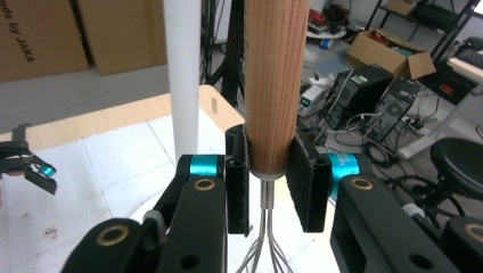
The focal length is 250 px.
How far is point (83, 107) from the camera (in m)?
1.423
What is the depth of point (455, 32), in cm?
216.7
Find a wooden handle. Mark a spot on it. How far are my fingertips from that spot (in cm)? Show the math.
Where the fingertips would meet: pixel (260, 150), depth ≈ 11.2 cm
Wooden handle: pixel (276, 18), depth ≈ 7.2 cm
Ahead = object depth - fingertip depth = 7.2 - 11.2 = -4.0 cm
Right of the fingertips ≈ 0.1 cm
Down from the fingertips ≈ -4.1 cm
Distance = √(ahead² + right² + down²) = √((-4.0)² + 0.1² + (-4.1)²) = 5.7 cm
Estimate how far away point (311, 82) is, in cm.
197.1
